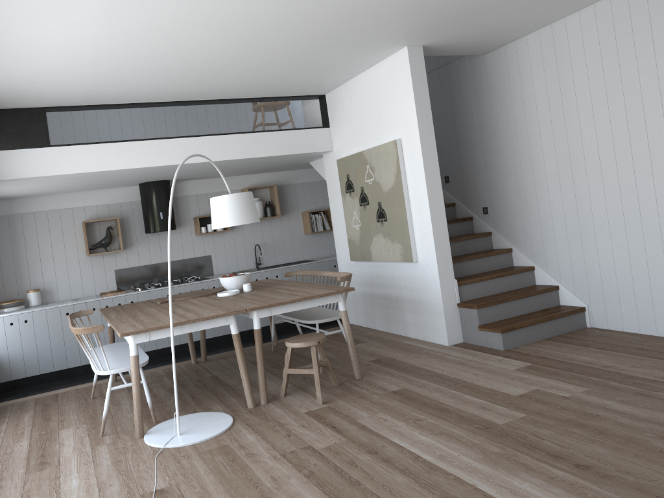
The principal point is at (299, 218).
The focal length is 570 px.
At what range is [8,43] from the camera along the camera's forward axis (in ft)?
13.0

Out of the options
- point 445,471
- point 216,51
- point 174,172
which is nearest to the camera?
point 445,471

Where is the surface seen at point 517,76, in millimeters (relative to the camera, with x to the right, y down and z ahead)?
(2194, -1432, 5773)

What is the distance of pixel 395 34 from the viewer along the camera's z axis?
499cm

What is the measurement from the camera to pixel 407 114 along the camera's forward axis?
18.1 ft

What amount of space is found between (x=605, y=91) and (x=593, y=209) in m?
1.04

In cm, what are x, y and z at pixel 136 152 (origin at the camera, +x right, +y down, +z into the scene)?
(-173, -70, 608)

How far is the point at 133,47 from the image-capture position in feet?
14.3

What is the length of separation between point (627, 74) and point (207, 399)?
14.3 ft

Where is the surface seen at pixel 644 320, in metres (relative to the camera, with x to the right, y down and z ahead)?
(2.92, 0.86, 4.83)

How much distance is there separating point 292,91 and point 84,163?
2403 millimetres

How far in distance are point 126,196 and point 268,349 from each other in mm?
3114

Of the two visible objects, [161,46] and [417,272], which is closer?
[161,46]

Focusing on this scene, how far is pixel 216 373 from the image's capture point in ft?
18.2

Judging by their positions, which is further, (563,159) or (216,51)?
(563,159)

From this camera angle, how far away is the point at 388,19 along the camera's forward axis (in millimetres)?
4553

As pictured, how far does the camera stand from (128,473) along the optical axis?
3418 mm

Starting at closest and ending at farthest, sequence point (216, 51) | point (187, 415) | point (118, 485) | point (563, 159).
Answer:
1. point (118, 485)
2. point (187, 415)
3. point (216, 51)
4. point (563, 159)

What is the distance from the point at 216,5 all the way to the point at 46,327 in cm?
477

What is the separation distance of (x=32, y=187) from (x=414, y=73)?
4.34 meters

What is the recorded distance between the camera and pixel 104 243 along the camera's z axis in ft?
24.7

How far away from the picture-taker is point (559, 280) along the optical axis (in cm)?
560

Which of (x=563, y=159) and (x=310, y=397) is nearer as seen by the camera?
(x=310, y=397)
